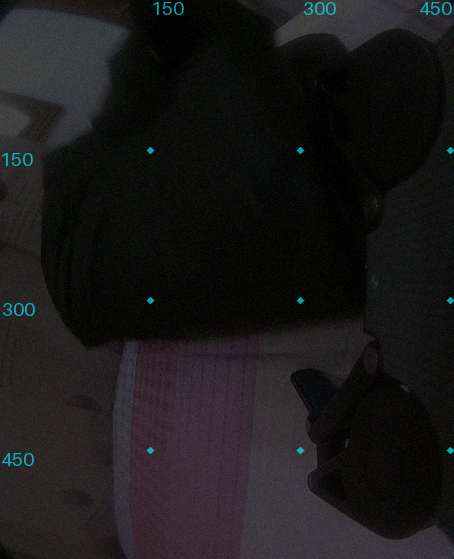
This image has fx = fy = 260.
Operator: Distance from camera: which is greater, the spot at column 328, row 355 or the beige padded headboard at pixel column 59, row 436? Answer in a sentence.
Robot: Between the spot at column 328, row 355 and the beige padded headboard at pixel column 59, row 436, the more distant from the lens is the beige padded headboard at pixel column 59, row 436.
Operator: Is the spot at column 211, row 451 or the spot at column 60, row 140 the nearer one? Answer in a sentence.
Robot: Depth-wise, of the spot at column 211, row 451 and the spot at column 60, row 140, the nearer is the spot at column 211, row 451.
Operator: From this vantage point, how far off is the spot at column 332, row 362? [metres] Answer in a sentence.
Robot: The image puts the spot at column 332, row 362 at a depth of 0.153 metres.
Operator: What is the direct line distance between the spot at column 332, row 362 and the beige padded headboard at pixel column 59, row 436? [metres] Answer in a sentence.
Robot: The Euclidean distance from the spot at column 332, row 362 to the beige padded headboard at pixel column 59, row 436 measures 0.529 metres.
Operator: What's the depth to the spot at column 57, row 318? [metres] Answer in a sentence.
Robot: In camera coordinates, the spot at column 57, row 318 has a depth of 0.403 metres.
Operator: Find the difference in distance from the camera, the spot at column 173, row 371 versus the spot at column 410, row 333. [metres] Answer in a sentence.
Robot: Taking the spot at column 410, row 333 as the reference, the spot at column 173, row 371 is farther away by 0.263 metres.
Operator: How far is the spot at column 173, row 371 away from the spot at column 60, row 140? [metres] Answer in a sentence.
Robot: The estimated distance from the spot at column 60, row 140 to the spot at column 173, row 371 is 0.548 metres.
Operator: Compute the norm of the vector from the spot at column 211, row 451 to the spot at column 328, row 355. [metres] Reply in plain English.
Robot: Straight-line distance, the spot at column 211, row 451 to the spot at column 328, row 355: 0.151 metres.
